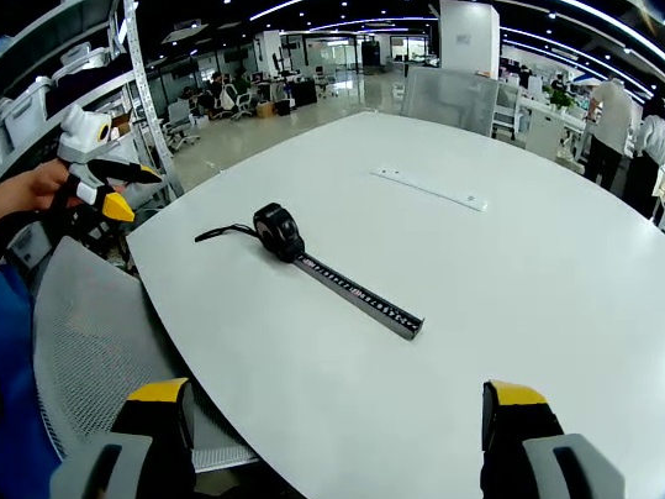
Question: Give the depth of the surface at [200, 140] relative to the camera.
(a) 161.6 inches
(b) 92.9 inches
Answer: (a)

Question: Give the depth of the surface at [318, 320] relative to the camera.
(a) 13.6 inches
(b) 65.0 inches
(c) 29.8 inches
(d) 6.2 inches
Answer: (a)

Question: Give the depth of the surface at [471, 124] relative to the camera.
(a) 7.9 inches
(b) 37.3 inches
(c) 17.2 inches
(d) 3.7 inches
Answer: (b)

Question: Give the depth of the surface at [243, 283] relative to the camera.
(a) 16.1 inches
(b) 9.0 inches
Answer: (a)

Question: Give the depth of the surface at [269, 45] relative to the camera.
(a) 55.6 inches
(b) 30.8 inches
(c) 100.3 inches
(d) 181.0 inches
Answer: (d)

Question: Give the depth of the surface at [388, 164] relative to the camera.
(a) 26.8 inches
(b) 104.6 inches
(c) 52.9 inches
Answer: (a)

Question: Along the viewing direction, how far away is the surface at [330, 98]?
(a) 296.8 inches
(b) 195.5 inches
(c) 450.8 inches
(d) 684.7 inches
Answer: (b)

